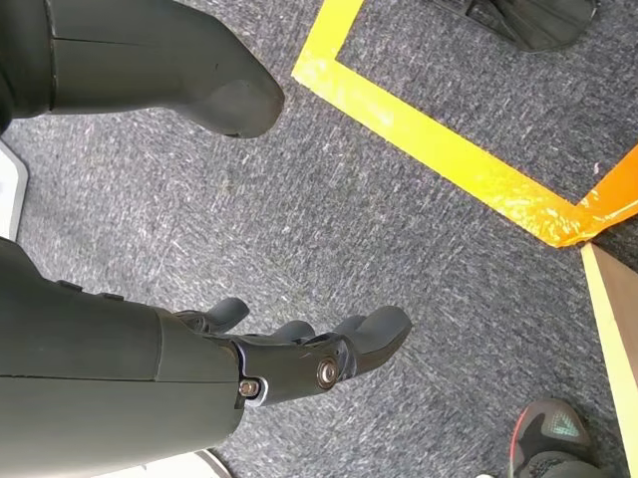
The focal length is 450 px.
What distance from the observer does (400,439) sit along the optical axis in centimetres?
79.6

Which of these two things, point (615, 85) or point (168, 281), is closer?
point (615, 85)

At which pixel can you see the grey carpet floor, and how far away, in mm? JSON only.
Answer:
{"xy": [385, 198], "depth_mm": 710}

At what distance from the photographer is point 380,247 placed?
73.5 centimetres

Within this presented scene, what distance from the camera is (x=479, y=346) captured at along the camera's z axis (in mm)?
687

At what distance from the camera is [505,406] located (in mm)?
687

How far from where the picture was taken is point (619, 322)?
1.151 ft

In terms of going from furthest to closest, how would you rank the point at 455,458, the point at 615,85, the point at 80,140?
the point at 80,140 > the point at 455,458 > the point at 615,85

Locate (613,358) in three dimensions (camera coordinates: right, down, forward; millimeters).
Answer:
(193, 79, 304)

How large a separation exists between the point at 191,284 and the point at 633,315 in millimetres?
798

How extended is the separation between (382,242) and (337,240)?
0.268 feet

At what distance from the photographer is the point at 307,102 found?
28.96 inches

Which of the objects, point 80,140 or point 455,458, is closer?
point 455,458

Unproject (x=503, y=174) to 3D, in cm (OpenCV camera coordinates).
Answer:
(24.9, -8.7, 61.9)

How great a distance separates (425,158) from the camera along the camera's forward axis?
666 millimetres

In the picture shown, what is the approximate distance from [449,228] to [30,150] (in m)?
1.129

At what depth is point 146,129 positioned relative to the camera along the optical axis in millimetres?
933

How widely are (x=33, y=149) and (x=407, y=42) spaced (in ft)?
3.436
